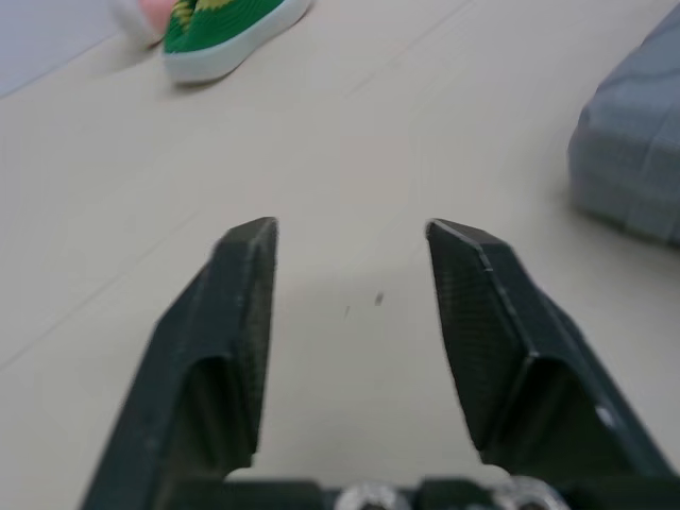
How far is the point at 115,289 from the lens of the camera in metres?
0.218

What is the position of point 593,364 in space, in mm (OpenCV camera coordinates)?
(37, 16, 59)

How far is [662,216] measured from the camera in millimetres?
134

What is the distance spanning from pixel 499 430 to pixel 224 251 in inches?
2.15

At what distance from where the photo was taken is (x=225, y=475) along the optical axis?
0.067 meters

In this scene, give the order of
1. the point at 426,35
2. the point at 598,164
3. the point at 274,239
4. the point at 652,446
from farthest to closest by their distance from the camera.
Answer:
the point at 426,35, the point at 598,164, the point at 274,239, the point at 652,446

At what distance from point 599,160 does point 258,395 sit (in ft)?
0.447

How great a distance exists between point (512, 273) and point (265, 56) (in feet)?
1.162

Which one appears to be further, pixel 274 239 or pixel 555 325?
pixel 274 239

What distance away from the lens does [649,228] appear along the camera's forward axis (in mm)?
139

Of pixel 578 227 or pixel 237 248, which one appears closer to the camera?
pixel 237 248

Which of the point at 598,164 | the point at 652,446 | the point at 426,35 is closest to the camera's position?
the point at 652,446

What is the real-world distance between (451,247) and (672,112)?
9.6 centimetres

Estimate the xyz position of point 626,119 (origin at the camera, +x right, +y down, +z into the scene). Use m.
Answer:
(0.092, -0.043, 0.131)

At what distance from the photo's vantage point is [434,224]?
0.104m

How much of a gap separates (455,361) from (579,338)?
0.025 metres

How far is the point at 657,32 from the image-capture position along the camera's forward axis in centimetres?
15.1

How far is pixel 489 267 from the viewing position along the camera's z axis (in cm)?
6.8

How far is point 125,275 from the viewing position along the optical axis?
22.3cm

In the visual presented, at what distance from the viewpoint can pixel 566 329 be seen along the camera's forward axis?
2.39 inches

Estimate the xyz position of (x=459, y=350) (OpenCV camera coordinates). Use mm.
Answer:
(23, 18, 79)

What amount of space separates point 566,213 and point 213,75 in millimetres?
278

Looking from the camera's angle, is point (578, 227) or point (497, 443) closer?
point (497, 443)
